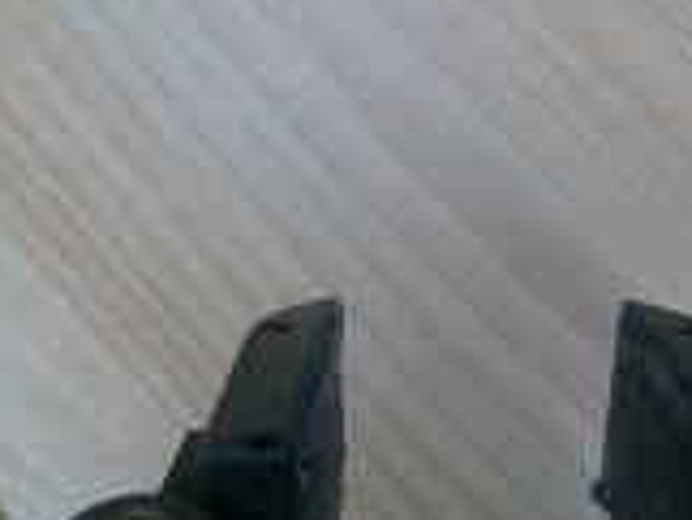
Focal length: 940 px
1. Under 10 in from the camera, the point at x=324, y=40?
yes
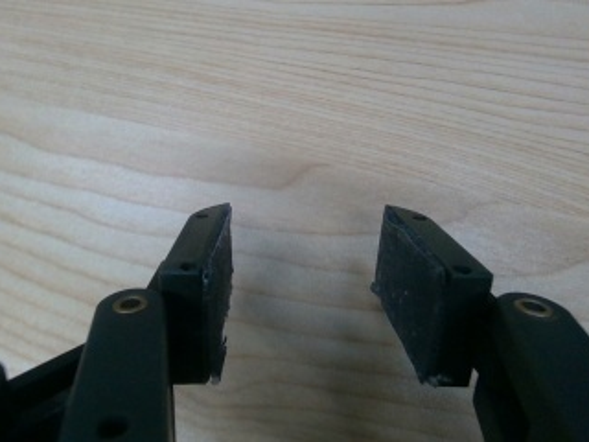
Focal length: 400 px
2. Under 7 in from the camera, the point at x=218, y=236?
yes
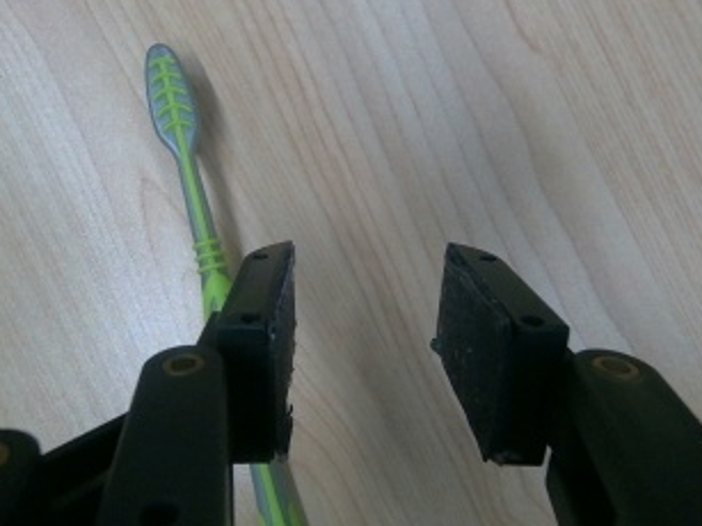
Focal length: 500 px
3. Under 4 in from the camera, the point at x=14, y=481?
yes
